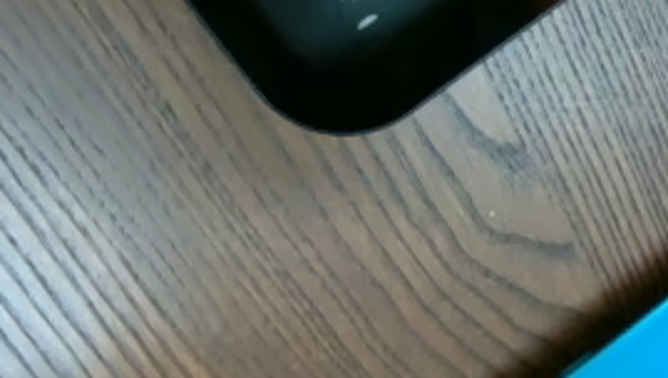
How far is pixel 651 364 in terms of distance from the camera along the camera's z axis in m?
0.263

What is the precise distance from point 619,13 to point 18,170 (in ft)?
0.575

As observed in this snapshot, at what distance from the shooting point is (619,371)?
10.37 inches

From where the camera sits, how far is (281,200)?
0.791ft

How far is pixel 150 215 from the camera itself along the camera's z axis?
240 mm

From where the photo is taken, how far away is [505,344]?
0.860 ft

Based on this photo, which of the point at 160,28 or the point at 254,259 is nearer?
the point at 160,28

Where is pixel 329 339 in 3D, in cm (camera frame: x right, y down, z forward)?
(-0.1, 4.8, 25.7)

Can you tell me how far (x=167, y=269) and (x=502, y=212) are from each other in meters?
0.103

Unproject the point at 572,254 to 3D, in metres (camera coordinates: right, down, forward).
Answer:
(0.077, 0.021, 0.253)

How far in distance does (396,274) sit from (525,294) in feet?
0.143

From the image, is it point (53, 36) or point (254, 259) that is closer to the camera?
point (53, 36)

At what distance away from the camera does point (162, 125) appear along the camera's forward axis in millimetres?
232

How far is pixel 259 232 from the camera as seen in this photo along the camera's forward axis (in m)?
0.244

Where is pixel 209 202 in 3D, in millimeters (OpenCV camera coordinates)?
(-36, 4, 240)

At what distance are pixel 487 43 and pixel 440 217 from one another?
0.218ft

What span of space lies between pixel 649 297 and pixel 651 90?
7.0 cm

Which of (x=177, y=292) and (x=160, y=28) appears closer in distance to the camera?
(x=160, y=28)

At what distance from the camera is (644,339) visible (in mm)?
261

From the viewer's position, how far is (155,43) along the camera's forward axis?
22.5 centimetres

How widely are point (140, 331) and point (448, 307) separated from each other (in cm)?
9.7
